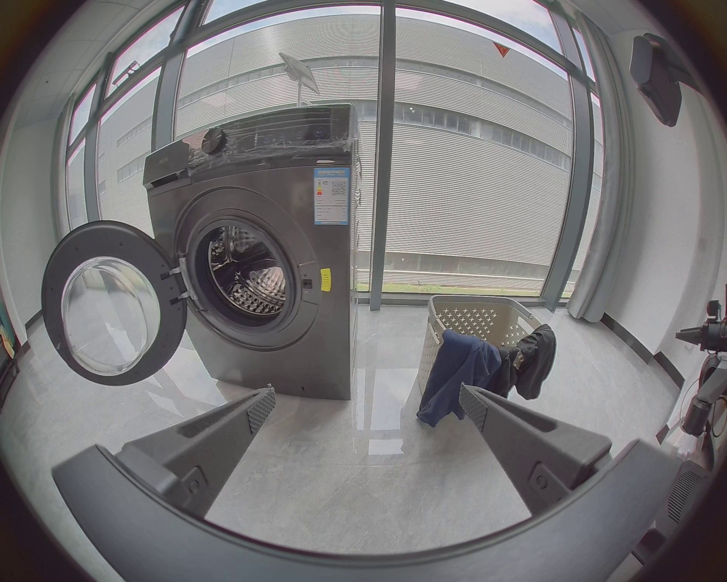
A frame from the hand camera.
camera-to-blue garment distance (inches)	17.2
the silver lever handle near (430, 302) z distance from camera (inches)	can't see any silver lever handle
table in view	false
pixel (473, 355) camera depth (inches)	16.3
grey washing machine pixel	(264, 265)
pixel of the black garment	(535, 357)
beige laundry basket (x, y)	(474, 315)
